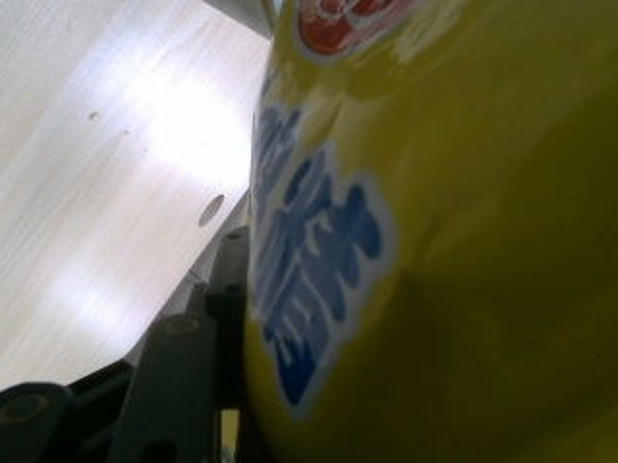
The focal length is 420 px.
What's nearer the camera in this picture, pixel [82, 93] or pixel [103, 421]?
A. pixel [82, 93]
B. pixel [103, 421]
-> B. pixel [103, 421]
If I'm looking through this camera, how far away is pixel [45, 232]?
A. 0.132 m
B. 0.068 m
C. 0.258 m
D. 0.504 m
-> C. 0.258 m
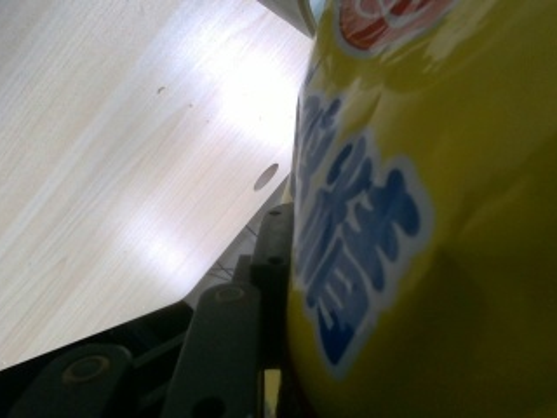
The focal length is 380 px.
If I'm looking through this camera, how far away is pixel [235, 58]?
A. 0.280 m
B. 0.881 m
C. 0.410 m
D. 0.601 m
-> A. 0.280 m
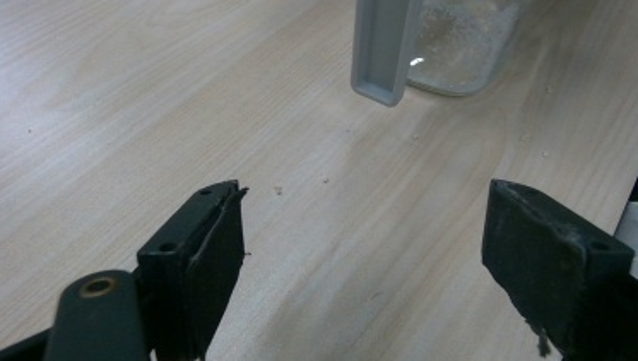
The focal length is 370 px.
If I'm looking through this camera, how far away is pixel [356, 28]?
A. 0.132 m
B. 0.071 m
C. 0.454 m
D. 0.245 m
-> A. 0.132 m
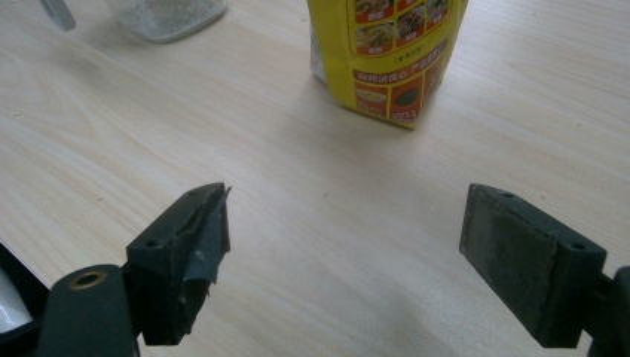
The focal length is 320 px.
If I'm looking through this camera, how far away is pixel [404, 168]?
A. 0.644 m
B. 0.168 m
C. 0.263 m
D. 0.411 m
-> B. 0.168 m
